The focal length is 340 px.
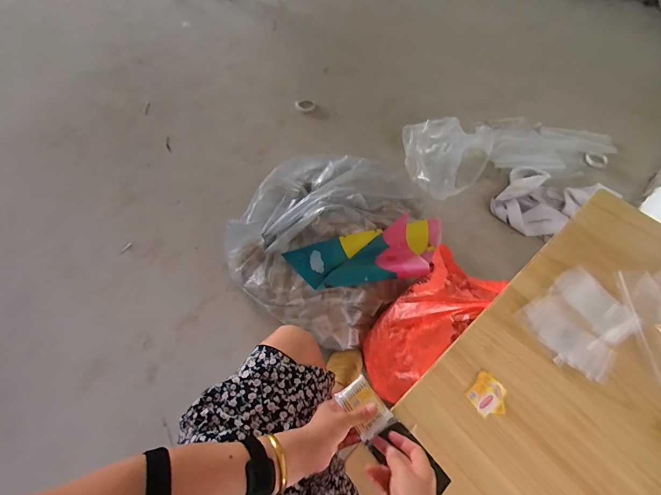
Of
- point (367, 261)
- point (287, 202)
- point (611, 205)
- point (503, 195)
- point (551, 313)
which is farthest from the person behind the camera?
point (503, 195)

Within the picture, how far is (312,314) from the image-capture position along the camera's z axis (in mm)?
1061

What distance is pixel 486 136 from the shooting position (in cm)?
135.2

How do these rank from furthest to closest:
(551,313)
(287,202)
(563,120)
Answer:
(563,120) > (287,202) > (551,313)

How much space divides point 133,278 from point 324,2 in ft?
6.304

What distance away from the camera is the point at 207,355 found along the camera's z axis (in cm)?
106.0

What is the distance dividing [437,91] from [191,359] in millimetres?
1807

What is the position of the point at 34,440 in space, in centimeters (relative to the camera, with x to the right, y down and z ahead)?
(-82.8, 54.1, 96.4)

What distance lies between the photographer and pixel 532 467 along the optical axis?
1.679 feet

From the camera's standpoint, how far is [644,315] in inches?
24.19

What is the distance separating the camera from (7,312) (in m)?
1.081

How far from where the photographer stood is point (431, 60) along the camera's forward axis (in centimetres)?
207.7

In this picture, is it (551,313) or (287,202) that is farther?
(287,202)

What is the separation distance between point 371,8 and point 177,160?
155.6 cm

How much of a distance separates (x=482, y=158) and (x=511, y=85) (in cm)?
97.7

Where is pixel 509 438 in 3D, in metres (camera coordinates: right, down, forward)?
(0.275, 0.295, 0.530)

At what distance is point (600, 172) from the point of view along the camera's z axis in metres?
1.604

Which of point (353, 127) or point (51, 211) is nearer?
point (51, 211)

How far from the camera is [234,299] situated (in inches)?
45.00

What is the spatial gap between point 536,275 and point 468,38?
215.4 cm

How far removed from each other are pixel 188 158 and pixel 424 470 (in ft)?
5.159

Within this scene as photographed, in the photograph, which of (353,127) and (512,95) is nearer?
(353,127)

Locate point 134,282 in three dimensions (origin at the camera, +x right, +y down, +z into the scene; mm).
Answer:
(-683, 123, 1200)
